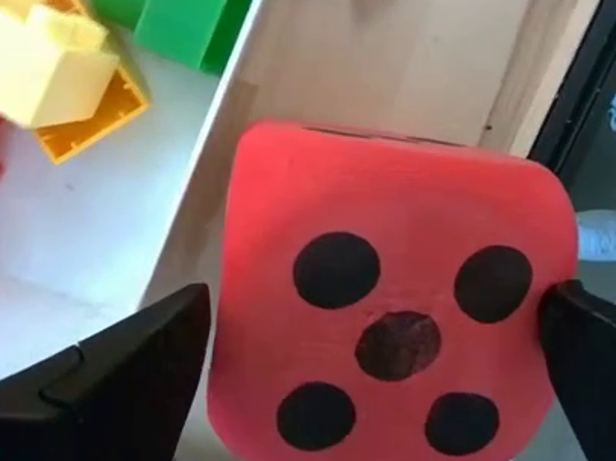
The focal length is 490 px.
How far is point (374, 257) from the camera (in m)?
0.098
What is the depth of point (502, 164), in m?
0.099
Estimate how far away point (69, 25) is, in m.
0.112
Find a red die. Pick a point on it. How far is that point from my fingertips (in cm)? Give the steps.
Where the fingertips would meet: at (371, 301), depth: about 11.0 cm
Red die: at (395, 302), depth: about 10.1 cm
Ahead = object depth - fingertip depth = 10.1 - 11.0 = -0.9 cm
Right of the fingertips: about 0.4 cm
Down from the fingertips: about -0.1 cm
Straight-line distance = sqrt(ahead^2 + right^2 + down^2) = sqrt((-0.9)^2 + 0.4^2 + (-0.1)^2) = 1.0 cm
